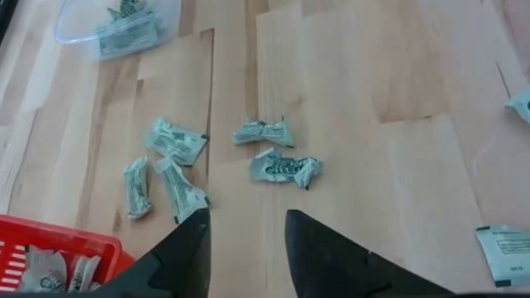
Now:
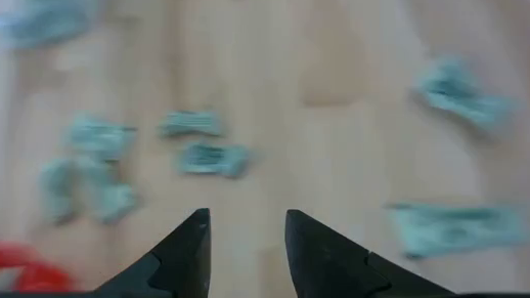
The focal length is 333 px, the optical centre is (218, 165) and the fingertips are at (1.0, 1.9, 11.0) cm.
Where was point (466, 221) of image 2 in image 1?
out of view
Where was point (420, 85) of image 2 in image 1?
[515, 103]
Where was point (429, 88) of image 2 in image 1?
[529, 106]
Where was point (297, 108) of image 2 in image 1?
[372, 122]
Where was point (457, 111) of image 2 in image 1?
out of view
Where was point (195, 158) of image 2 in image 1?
[267, 166]
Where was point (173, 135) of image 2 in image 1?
[246, 144]
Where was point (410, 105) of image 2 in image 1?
[502, 124]
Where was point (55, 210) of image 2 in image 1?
[134, 208]
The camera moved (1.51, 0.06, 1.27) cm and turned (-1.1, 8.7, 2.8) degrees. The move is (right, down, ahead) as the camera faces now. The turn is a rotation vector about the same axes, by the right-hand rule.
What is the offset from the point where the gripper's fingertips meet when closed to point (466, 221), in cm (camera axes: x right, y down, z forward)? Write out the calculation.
Same point in image 1: out of view, so can't triangulate
Estimated depth: about 18.2 cm
Right of the camera: about 13.7 cm
Down from the camera: about 3.1 cm
From the fingertips = (right, down, depth) - fingertips = (13.7, 3.1, 18.2) - (1.0, 1.9, 11.0) = (12.7, 1.2, 7.2) cm
Is that point where the fingertips would close? no
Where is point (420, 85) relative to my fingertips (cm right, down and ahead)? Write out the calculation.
Same point in image 1: (515, 103)
Lens distortion: small, but the parallax is too slight for a reliable depth
Estimated depth: about 21.0 cm
Right of the camera: about 12.9 cm
Down from the camera: about -5.1 cm
From the fingertips = (right, down, depth) - fingertips = (12.9, -5.1, 21.0) - (1.0, 1.9, 11.0) = (11.9, -7.0, 10.0) cm
Is that point where the fingertips would close? no
